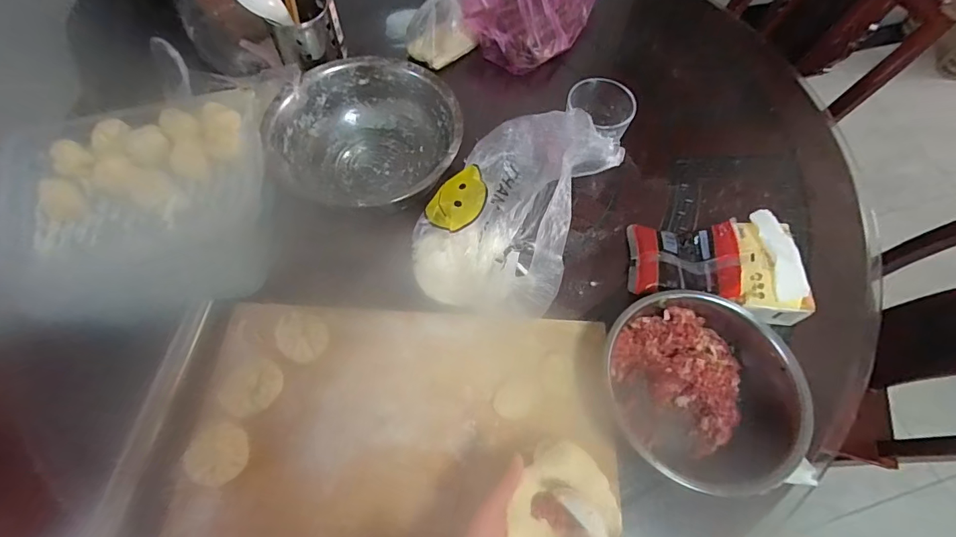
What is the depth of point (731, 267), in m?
0.574
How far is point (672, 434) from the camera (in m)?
0.478
